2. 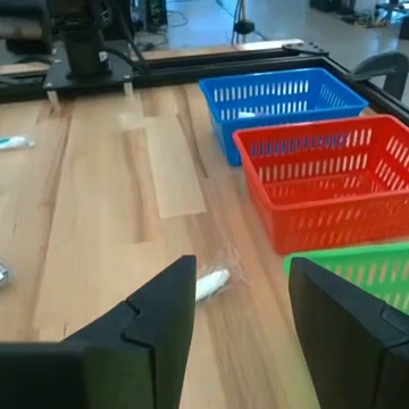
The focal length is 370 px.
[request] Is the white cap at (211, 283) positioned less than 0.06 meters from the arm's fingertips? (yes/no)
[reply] No.
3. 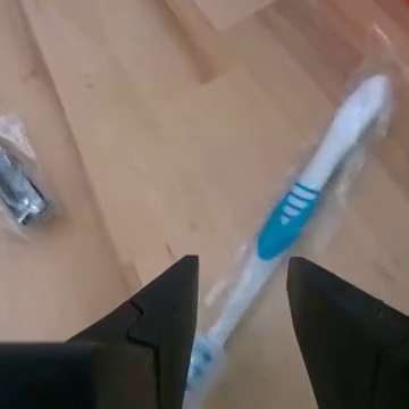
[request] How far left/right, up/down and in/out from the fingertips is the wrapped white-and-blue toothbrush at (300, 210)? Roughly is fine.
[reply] Right by 0.02 meters; up by 0.01 meters; forward by 0.03 meters.
